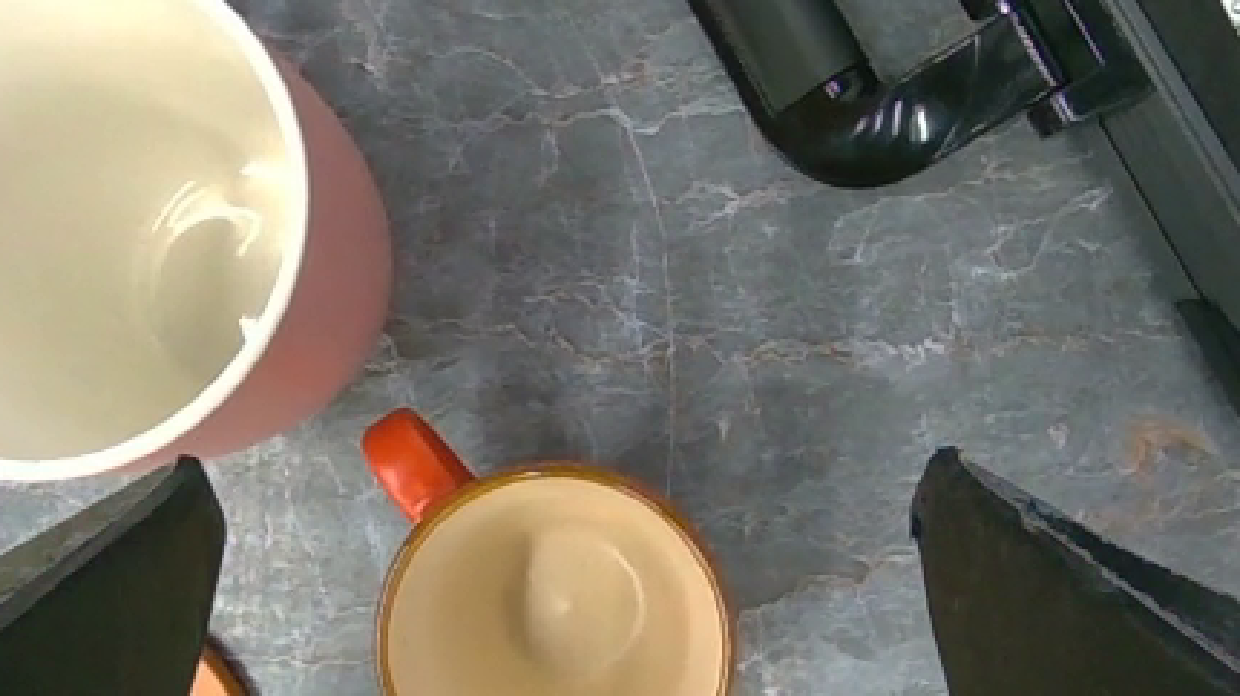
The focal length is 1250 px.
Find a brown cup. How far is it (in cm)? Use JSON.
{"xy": [553, 654], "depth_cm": 26.8}
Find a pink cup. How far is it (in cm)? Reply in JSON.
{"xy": [87, 228], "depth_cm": 25.2}
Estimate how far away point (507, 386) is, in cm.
28.0
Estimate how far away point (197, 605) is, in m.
0.141
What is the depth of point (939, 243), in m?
0.275
